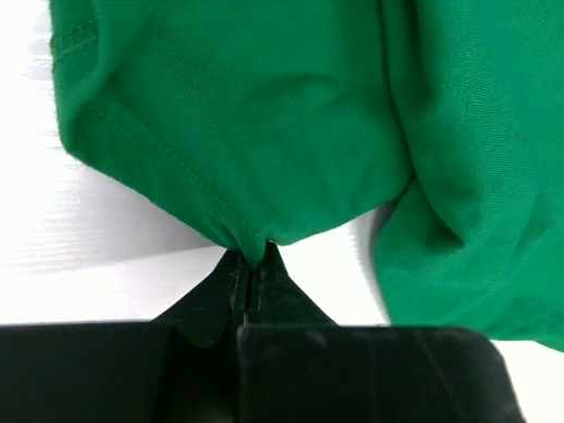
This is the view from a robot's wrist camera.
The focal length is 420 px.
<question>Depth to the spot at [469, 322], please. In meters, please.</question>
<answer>0.208 m.</answer>
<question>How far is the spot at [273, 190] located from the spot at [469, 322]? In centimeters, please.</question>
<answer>13.1 cm.</answer>
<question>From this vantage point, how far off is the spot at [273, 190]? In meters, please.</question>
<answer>0.140 m.</answer>
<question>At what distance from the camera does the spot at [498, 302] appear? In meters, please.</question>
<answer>0.205 m.</answer>
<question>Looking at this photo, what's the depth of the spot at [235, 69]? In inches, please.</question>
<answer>4.8 in.</answer>
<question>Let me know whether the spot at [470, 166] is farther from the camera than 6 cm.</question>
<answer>Yes.</answer>
